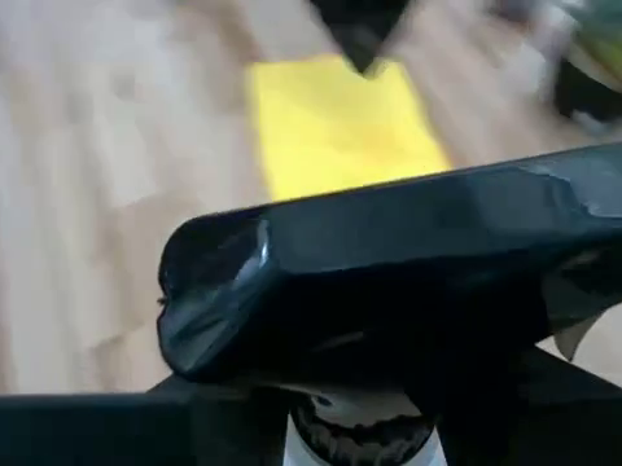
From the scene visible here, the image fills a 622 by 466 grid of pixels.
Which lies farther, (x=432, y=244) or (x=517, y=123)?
(x=517, y=123)

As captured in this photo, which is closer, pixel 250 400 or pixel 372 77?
pixel 250 400

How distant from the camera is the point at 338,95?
1.310 ft

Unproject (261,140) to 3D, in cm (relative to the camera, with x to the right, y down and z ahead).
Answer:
(-4.5, -8.3, 37.7)

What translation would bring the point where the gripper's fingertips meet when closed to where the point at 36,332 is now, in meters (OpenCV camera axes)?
(-0.208, 0.052, 0.190)

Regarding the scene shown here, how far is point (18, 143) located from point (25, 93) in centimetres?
6.2

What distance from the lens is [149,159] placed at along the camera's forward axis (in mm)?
370

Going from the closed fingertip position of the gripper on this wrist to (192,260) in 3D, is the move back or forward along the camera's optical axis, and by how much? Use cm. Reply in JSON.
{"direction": "back", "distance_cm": 4.5}

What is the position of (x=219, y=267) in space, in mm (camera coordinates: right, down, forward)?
(-13, 5, 60)

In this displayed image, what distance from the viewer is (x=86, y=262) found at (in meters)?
0.324

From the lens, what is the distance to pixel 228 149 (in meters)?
0.374

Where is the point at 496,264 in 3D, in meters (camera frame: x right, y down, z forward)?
(0.023, 0.004, 0.051)

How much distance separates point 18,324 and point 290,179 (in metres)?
0.229

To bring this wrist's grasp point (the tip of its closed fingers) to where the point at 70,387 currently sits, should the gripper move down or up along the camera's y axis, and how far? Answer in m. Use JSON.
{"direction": "down", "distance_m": 0.085}

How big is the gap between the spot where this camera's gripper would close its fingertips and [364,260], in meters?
0.059

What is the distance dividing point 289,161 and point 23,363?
24.6 centimetres

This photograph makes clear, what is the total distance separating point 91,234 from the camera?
335 millimetres

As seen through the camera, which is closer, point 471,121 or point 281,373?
point 281,373

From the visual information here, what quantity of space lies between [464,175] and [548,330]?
0.027 meters

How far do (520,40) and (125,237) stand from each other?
17.39 inches

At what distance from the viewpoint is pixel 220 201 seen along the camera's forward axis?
1.139 ft

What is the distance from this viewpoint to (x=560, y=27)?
0.448 m

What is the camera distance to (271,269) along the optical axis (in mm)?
54

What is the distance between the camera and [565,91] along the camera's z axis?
377mm

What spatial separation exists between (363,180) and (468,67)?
18.5 cm
